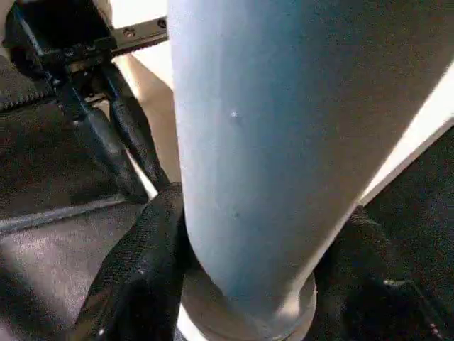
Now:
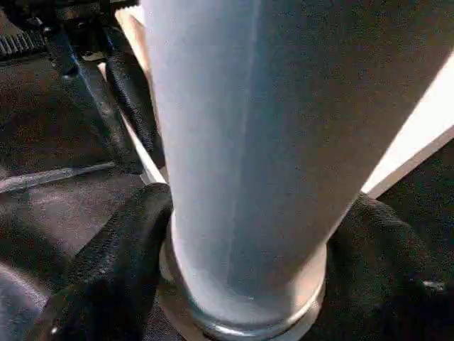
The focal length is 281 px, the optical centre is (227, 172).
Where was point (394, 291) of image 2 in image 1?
on the gripper
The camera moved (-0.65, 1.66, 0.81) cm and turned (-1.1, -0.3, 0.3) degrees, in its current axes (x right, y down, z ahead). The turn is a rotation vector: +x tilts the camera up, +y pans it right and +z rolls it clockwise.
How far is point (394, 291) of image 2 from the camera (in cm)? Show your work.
Same point in image 1: it moves with the camera, so can't triangulate
Depth ~ 6.4 cm
